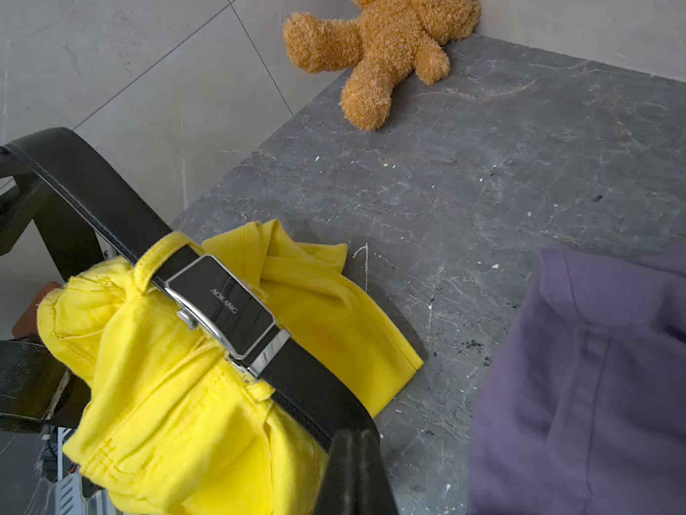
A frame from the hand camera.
Input: How much reach is still needed along the approach axis to get level with the black belt @ x=219, y=302?
[A] 4 centimetres
[B] 2 centimetres
[C] 8 centimetres
Output: C
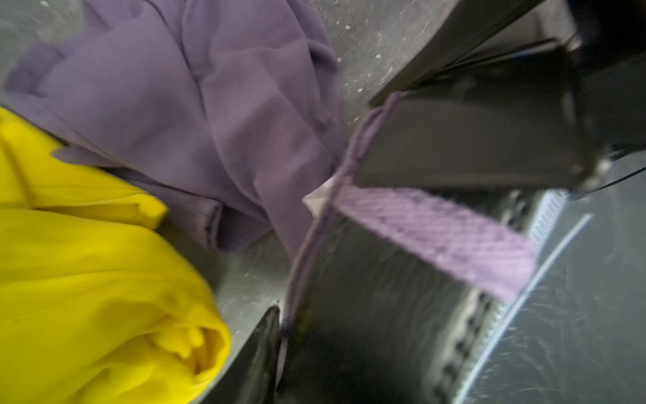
Input: How much reach is still needed along the approach axis to get level with the yellow garment @ x=113, y=330 (cm)? A rough figure will do.
Output: 3 centimetres
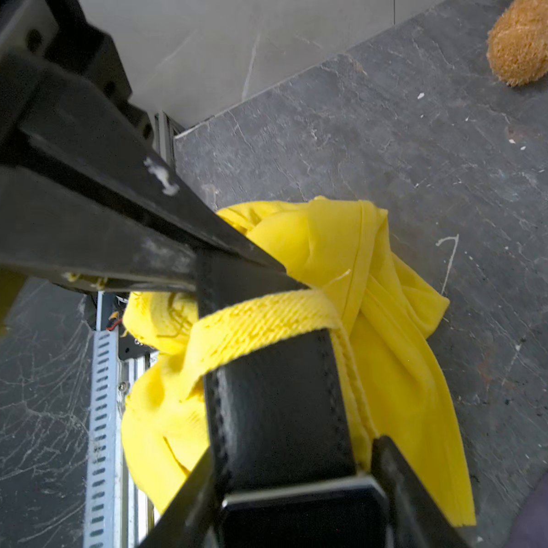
Input: How much reach is still needed along the approach axis to get level with the cloth @ x=369, y=297?
[A] 31 centimetres
[B] 11 centimetres
[C] 19 centimetres
Output: C
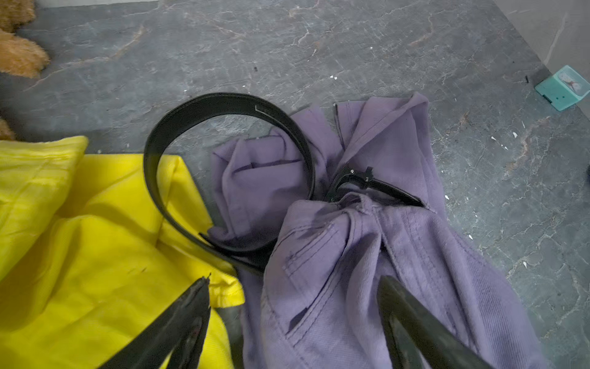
Input: How much reach is still needed along the approach axis to get level with the black belt @ x=210, y=105?
[A] 102 centimetres
[B] 49 centimetres
[C] 24 centimetres
Output: C
